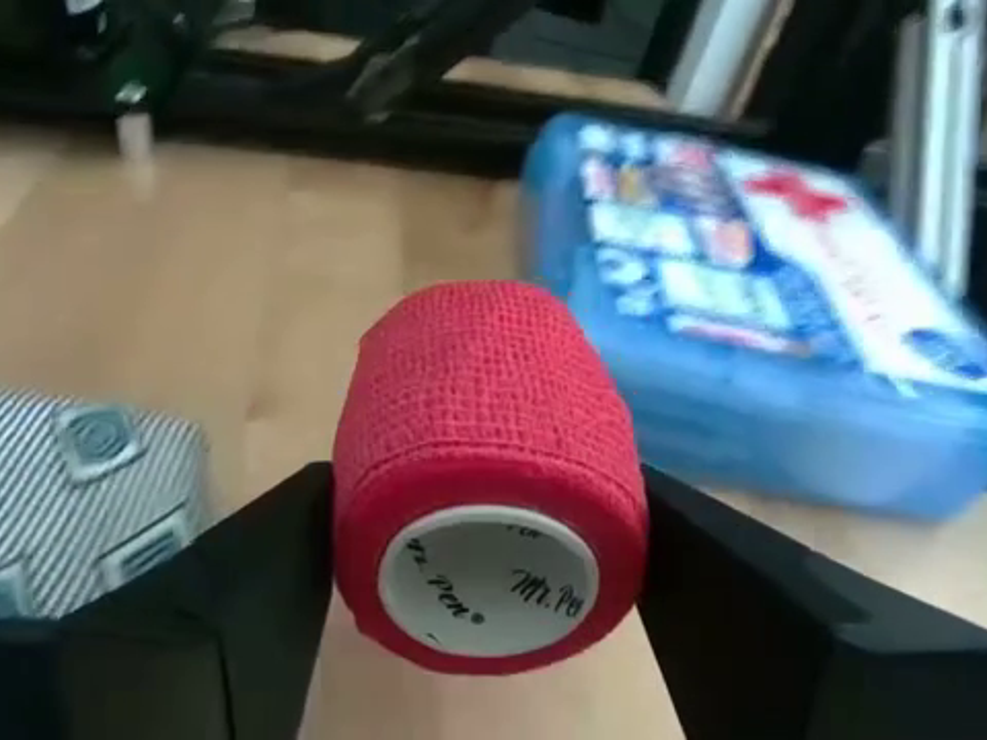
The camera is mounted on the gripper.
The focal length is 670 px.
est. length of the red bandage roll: 6 cm.
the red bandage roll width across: 4 cm.
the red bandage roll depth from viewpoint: 8 cm.
